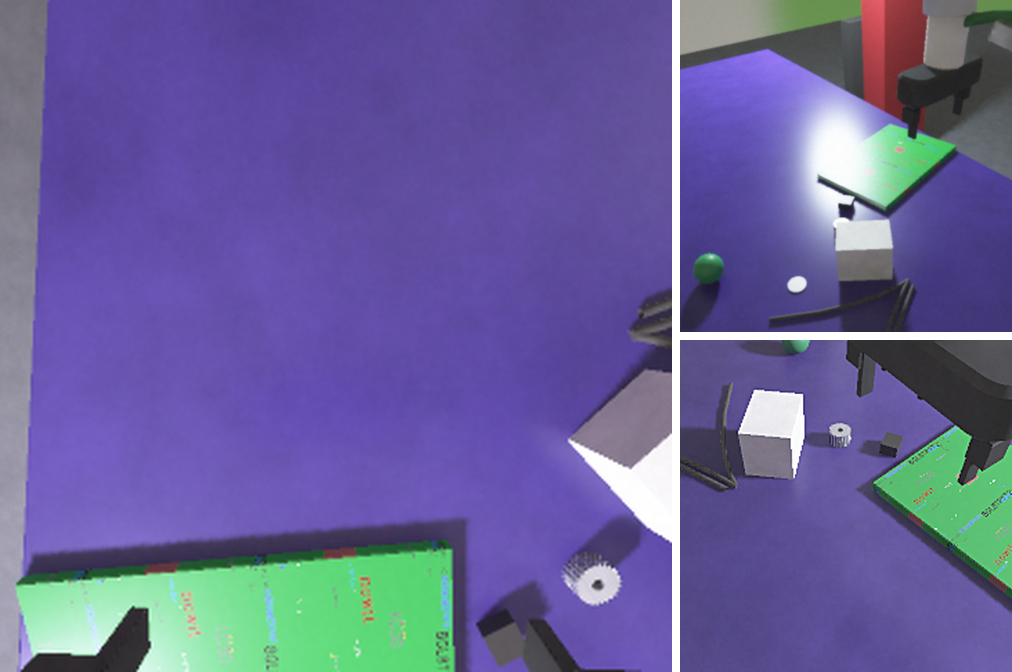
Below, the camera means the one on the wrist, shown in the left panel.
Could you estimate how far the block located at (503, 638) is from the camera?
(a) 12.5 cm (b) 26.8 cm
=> b
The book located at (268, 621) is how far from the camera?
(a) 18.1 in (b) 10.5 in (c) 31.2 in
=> b
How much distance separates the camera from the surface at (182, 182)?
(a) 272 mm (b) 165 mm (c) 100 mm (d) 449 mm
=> a
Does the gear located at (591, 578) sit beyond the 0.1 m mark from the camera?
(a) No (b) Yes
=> b
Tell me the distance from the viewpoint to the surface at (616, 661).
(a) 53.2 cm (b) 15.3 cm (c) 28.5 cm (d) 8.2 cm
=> c
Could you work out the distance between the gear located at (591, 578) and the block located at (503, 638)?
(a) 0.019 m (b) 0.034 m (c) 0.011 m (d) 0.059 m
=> d
